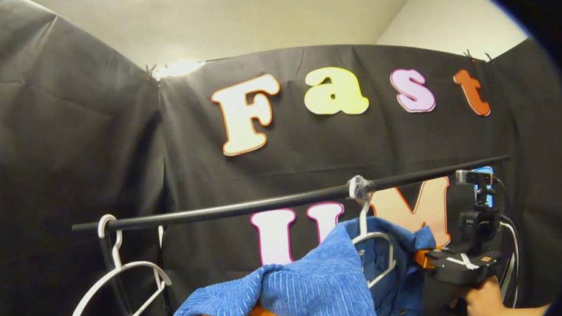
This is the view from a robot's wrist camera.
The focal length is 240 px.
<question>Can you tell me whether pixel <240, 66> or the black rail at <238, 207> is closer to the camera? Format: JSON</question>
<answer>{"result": "black rail at <238, 207>"}</answer>
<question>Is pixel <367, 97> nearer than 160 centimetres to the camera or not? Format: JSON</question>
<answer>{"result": true}</answer>
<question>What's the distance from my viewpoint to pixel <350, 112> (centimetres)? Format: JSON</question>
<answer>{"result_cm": 78.2}</answer>
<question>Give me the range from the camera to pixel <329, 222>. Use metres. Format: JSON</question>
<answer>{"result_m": 0.721}</answer>
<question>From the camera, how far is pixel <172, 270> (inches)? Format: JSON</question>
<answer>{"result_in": 25.2}</answer>
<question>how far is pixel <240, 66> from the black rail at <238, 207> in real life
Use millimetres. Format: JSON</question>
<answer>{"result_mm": 847}</answer>
